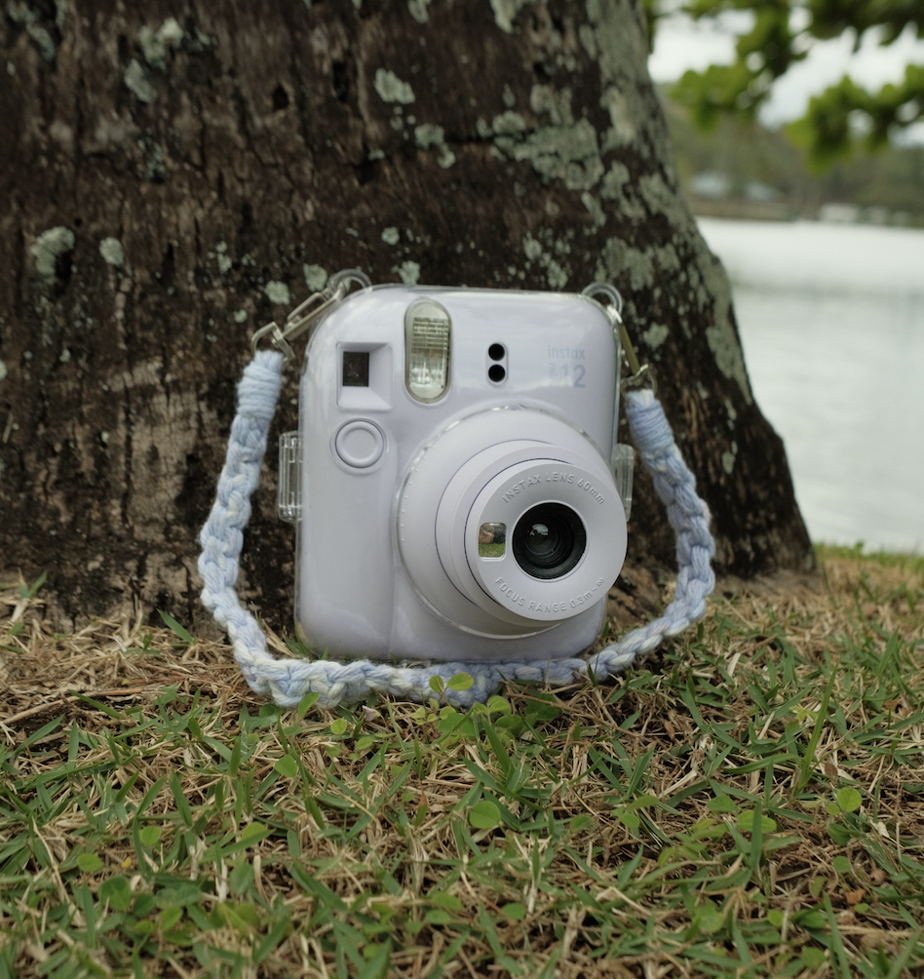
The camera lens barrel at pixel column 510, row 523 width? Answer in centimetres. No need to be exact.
Something like 7 centimetres.
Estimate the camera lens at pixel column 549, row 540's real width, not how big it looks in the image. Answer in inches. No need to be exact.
Looks like 1 inch.
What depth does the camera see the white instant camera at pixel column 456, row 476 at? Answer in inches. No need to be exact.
I'd say 17 inches.
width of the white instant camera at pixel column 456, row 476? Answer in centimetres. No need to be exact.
I'd estimate 11 centimetres.
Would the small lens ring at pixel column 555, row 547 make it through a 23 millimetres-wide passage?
no
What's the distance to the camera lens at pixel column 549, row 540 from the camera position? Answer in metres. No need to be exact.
The camera is 0.44 metres from the camera lens at pixel column 549, row 540.
